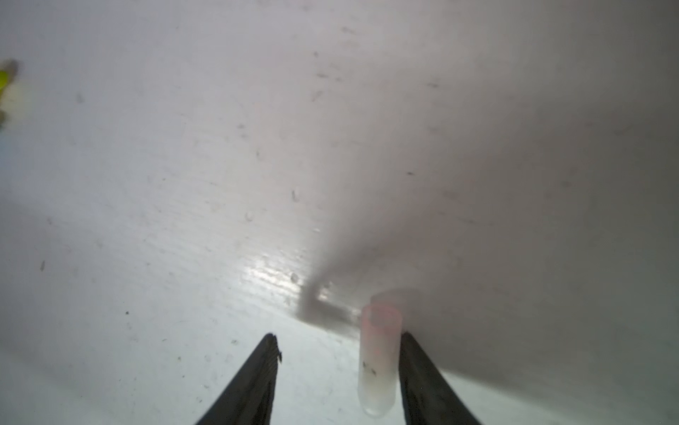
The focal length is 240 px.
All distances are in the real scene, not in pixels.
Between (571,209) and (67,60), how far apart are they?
0.687ft

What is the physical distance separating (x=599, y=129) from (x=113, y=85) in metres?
0.181

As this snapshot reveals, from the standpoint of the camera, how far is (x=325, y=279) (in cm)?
10.0

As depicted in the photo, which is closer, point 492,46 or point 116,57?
point 492,46

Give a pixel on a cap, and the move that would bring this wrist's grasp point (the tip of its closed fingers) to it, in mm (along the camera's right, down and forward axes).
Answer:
(378,360), offset (17, 6, 1)

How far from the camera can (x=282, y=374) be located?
116 mm

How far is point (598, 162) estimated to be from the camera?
7.0 cm

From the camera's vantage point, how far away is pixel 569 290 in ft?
0.258

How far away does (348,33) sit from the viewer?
0.258ft

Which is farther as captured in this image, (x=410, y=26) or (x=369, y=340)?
(x=369, y=340)

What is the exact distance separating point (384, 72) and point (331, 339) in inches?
4.00

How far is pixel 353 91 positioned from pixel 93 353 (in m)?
0.209

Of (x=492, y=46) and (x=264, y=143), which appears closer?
(x=492, y=46)

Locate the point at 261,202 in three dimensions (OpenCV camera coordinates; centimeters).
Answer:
(-3.2, -0.3, 9.9)

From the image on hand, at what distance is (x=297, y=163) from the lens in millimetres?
91

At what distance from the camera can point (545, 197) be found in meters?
0.075

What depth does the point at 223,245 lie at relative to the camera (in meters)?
0.108

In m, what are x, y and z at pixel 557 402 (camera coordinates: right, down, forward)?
(0.080, 0.066, 0.087)
